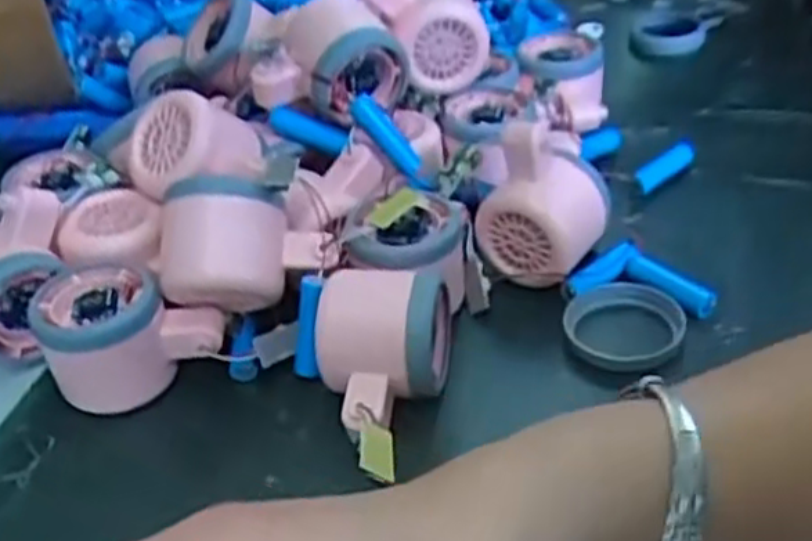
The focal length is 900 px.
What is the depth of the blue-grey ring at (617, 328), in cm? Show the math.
Endpoints: (562, 328), (686, 328)
True size ~ 6.2 cm
Apparent size = 686 - 562 = 124 px
Distance from the camera = focal length * true size / apparent size = 900 * 6.2 / 124 = 45.0 cm
